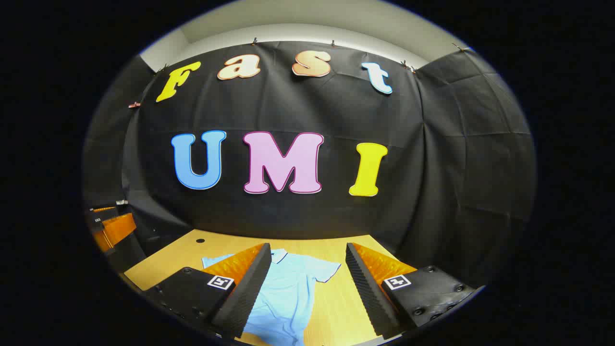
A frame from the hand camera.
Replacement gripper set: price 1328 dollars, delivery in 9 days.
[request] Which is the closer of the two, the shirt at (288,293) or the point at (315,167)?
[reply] The shirt at (288,293)
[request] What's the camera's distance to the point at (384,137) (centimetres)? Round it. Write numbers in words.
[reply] Seventy-two centimetres
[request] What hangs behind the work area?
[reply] A black cloth backdrop with big colourful letters on it hangs behind the work area.
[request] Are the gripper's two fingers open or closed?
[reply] The two fingers are open, with a gap between them.
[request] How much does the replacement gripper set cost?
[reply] The replacement gripper set costs 1328 dollars.
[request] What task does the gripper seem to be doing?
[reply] Handling or folding a shirt
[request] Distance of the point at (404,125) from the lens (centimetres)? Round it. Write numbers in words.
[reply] Seventy-three centimetres
